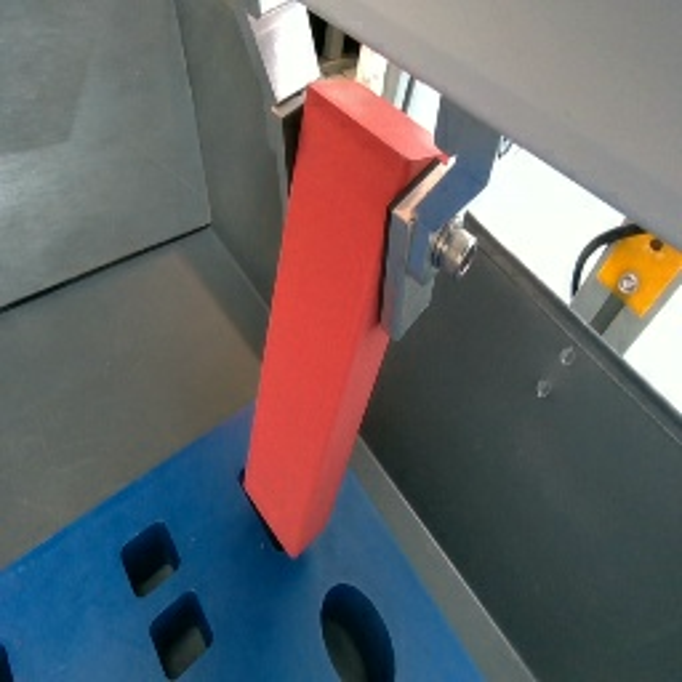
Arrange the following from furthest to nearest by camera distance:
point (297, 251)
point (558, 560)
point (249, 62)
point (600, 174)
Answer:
point (249, 62), point (558, 560), point (297, 251), point (600, 174)

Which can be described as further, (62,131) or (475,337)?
(62,131)

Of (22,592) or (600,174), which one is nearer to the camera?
(600,174)

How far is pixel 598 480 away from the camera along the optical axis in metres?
0.228

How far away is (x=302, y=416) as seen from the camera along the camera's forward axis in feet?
0.559

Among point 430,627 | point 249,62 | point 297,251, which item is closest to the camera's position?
point 297,251

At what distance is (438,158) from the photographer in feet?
0.393

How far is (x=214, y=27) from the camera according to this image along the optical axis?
36.5 centimetres

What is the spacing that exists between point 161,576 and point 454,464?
19.2 centimetres

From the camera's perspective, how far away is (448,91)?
74mm

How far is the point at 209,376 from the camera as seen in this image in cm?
32.8

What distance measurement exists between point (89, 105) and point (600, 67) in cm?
40.0

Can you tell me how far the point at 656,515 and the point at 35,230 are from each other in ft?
1.445

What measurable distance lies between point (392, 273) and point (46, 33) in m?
0.365

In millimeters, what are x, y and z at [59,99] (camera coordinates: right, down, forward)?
(-224, -148, 337)

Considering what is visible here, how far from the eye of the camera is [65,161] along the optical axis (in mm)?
340

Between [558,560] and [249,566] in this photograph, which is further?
[558,560]

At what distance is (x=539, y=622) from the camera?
25.9cm

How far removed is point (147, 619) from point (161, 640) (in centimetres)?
3.0

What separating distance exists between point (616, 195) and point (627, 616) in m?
0.243

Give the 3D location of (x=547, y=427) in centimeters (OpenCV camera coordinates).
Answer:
(12.5, 3.8, 24.1)

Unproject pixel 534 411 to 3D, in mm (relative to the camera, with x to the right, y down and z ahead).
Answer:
(118, 31, 244)

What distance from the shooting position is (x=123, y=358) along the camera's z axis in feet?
1.047
